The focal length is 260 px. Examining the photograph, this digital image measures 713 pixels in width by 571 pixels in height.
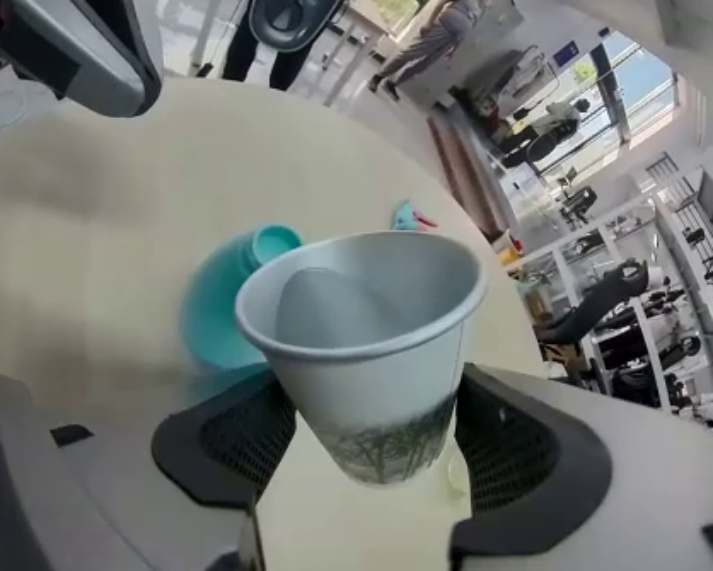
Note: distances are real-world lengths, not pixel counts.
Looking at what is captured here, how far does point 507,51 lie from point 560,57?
3.306ft

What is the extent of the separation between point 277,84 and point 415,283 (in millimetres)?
1592

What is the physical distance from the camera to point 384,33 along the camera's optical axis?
3.332 ft

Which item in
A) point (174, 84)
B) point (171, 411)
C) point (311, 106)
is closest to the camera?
point (171, 411)

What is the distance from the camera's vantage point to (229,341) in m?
0.153

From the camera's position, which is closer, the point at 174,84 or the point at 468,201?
the point at 174,84

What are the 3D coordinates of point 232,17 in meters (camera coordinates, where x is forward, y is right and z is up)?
(1.463, -1.200, 2.364)

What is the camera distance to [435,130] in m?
2.749

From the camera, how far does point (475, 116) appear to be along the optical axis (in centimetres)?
333.5

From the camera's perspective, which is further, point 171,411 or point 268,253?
point 171,411

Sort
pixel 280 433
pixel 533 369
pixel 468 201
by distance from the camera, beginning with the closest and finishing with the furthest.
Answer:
pixel 280 433 < pixel 533 369 < pixel 468 201

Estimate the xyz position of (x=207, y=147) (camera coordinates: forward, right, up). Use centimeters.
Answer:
(24.4, -17.3, 15.1)

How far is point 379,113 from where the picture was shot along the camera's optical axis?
2.261 meters

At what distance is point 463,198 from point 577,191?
573.1cm

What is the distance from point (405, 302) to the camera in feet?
0.345

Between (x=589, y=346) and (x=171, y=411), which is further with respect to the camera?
(x=589, y=346)

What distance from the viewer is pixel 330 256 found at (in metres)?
0.103

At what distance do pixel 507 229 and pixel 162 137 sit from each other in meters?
2.761

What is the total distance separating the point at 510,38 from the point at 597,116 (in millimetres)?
3141

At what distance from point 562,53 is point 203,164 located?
16.950ft

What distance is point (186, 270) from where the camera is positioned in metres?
0.201

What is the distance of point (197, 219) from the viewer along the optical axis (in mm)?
218

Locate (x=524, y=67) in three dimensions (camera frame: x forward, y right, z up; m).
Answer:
(2.448, 2.442, 3.087)
